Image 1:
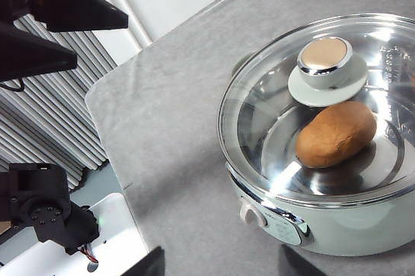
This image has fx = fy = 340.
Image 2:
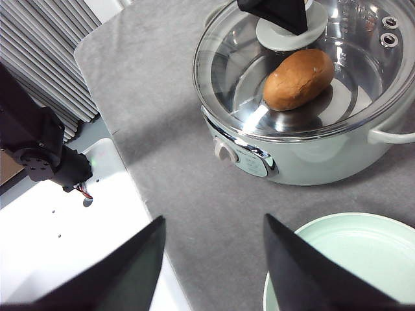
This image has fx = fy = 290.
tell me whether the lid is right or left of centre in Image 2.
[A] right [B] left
A

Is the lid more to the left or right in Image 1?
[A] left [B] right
B

